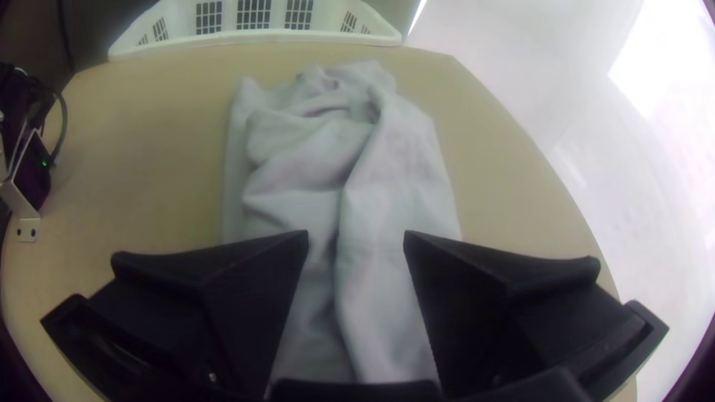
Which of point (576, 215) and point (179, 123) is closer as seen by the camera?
point (179, 123)

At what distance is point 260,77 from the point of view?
273 millimetres

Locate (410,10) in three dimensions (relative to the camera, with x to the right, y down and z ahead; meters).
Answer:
(0.191, -0.589, 0.796)

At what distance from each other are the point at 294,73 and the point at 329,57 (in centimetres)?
7.3

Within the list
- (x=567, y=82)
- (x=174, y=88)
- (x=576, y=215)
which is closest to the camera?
(x=174, y=88)

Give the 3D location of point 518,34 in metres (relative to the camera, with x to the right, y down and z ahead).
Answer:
(0.360, -0.308, 0.433)

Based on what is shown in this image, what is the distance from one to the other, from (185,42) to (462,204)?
0.425 metres

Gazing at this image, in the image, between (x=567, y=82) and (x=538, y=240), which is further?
(x=567, y=82)

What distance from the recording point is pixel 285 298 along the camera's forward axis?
82 millimetres

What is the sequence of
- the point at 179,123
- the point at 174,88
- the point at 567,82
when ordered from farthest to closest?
1. the point at 567,82
2. the point at 174,88
3. the point at 179,123

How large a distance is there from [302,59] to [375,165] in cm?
24.0

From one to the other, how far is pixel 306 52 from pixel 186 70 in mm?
173

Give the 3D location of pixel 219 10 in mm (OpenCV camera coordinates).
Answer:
(-393, -456, 540)

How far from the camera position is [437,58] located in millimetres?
456

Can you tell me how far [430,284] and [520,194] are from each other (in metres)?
0.243

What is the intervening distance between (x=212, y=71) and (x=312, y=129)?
206 millimetres

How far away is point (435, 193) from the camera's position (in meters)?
0.195

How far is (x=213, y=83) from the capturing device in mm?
248

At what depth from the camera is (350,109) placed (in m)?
0.221

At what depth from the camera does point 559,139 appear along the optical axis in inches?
15.36

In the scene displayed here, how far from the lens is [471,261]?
2.28 inches

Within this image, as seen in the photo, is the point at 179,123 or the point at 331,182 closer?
the point at 331,182

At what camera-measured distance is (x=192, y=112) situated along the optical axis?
0.214 m
